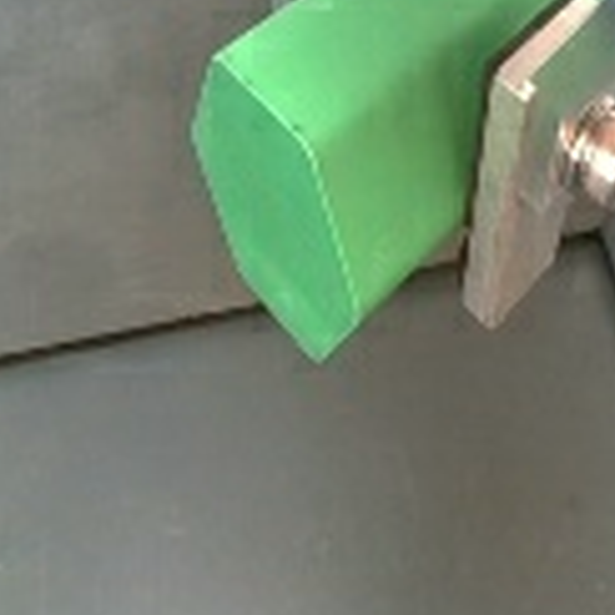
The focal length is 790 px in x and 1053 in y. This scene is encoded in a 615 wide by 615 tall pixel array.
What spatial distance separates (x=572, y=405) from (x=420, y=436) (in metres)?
0.064

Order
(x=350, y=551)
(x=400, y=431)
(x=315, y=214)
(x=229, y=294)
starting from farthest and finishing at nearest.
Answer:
(x=229, y=294) → (x=400, y=431) → (x=350, y=551) → (x=315, y=214)

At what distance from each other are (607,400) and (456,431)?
0.214ft

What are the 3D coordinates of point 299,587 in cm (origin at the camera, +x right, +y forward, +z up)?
(-0.2, 29.4, -7.9)

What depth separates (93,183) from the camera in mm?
333

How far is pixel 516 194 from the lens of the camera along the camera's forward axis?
11.3 cm

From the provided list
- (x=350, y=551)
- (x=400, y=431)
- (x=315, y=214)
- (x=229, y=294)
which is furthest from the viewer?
(x=229, y=294)

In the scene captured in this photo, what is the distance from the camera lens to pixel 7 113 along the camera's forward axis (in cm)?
32.7

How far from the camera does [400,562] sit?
0.296m

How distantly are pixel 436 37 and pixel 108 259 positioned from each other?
0.242 metres

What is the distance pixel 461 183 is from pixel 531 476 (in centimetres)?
20.3

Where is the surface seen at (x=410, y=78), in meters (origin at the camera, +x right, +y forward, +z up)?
(0.015, 0.117, 0.025)

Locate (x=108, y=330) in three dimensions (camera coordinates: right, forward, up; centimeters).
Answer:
(-8.4, 34.3, -0.8)

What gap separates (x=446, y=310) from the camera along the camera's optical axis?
1.144ft

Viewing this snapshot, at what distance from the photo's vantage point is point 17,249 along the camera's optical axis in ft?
1.099

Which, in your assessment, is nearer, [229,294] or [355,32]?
[355,32]

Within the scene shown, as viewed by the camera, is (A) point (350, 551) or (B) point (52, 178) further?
(B) point (52, 178)

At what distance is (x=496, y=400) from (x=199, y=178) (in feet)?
0.468

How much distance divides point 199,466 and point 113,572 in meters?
0.045

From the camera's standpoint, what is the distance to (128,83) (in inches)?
12.91

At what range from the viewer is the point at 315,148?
10.9cm

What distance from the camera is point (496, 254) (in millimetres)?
121

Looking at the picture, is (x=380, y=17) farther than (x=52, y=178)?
No
